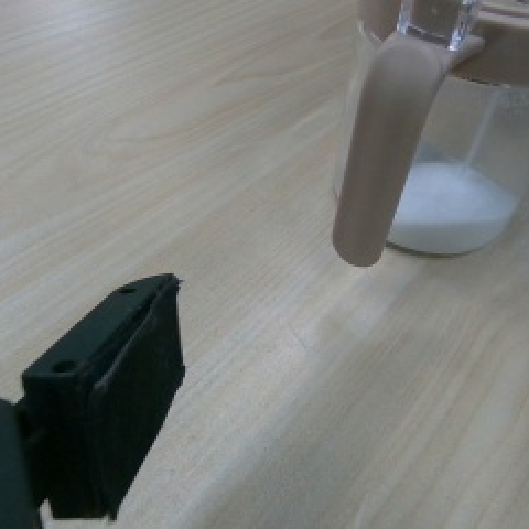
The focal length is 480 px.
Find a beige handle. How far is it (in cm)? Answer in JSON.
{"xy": [411, 65], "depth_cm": 11.3}
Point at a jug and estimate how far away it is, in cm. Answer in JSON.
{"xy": [472, 71], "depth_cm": 13.0}
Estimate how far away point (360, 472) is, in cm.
13.7
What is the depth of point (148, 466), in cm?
13.2
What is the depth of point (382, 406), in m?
0.150
